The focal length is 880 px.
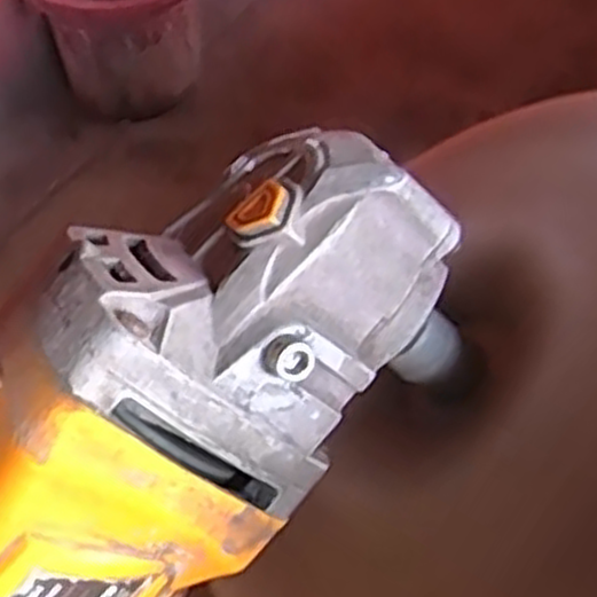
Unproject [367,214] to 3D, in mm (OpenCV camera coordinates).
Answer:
(18, -22, 228)

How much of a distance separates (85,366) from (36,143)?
1144mm

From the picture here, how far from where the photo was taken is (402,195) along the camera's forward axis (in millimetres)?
230

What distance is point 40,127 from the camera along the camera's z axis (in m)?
1.281

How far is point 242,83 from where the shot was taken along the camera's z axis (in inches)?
62.03

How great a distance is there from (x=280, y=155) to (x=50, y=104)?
112.2 centimetres

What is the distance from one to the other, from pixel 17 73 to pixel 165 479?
1198 mm

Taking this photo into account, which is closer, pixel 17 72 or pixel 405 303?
pixel 405 303

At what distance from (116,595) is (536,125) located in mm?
224

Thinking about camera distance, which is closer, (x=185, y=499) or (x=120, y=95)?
(x=185, y=499)

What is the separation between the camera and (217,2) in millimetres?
1587

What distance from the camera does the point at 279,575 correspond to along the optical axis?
0.972 feet

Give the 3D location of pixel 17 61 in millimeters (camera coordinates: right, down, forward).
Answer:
(-417, -352, 1279)

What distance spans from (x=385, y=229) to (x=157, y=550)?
103 millimetres

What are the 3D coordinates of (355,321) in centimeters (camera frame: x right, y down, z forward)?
(1.5, 0.6, 23.4)

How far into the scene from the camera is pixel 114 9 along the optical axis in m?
1.174

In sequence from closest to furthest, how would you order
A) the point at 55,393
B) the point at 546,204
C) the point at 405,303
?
the point at 55,393, the point at 405,303, the point at 546,204

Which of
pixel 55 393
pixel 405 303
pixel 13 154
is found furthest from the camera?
pixel 13 154

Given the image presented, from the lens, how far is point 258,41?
5.166 feet

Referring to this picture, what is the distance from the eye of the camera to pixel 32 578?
0.723 ft

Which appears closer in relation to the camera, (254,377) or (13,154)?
(254,377)

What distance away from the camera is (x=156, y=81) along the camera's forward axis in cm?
128.6

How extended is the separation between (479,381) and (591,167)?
81mm
